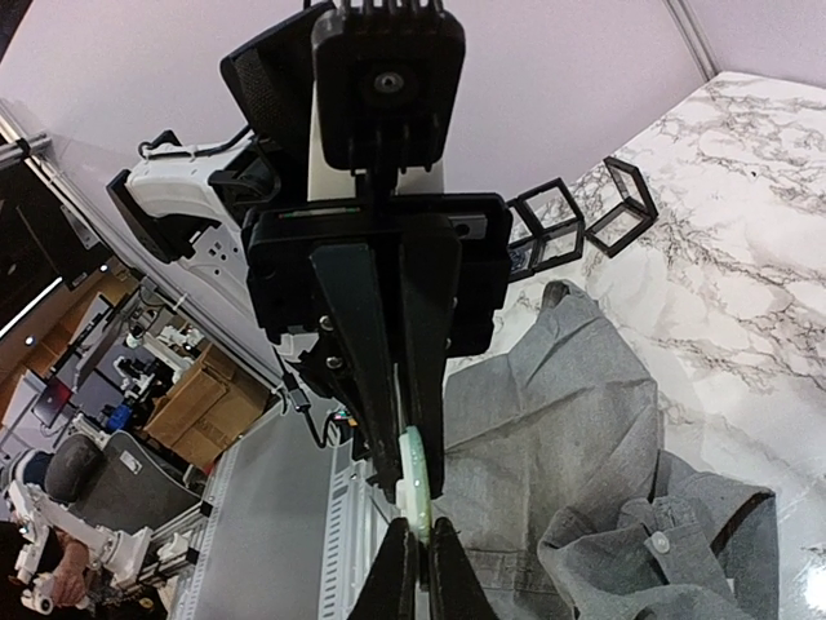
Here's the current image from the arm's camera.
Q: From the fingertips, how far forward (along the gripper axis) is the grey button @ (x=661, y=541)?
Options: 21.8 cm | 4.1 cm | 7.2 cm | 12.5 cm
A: 4.1 cm
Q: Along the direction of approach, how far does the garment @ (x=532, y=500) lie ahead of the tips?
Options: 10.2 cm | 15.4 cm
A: 15.4 cm
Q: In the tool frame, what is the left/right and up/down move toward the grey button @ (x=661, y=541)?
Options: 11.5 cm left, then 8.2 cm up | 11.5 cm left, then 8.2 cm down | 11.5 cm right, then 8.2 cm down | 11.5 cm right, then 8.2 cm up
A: 11.5 cm right, then 8.2 cm down
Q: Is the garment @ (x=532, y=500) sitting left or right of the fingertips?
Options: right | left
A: right
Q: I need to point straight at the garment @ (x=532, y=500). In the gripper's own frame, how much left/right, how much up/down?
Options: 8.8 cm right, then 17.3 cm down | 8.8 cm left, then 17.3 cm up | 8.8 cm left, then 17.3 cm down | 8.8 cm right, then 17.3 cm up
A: 8.8 cm right, then 17.3 cm down
